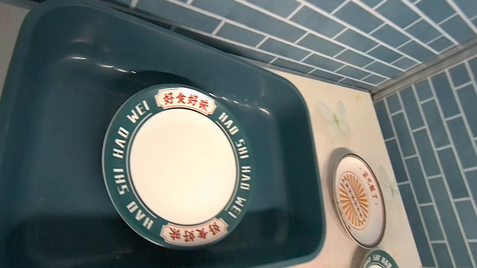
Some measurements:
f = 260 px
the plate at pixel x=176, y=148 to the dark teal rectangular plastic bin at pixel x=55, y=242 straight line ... 6 in
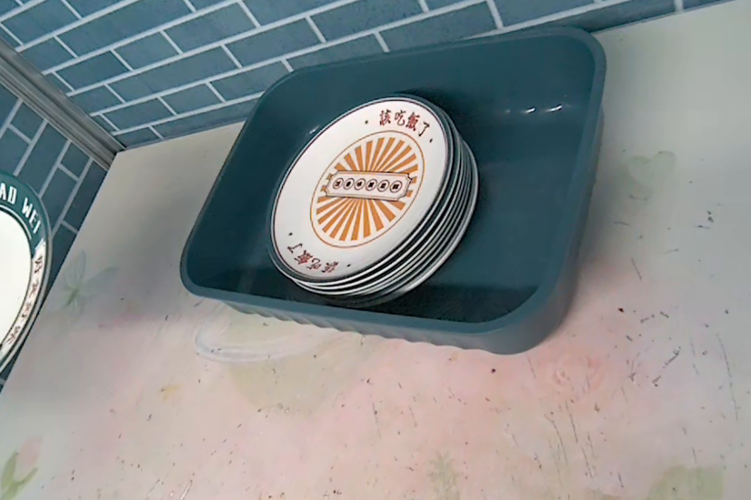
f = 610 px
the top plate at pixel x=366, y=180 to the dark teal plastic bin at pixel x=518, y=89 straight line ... 6 in
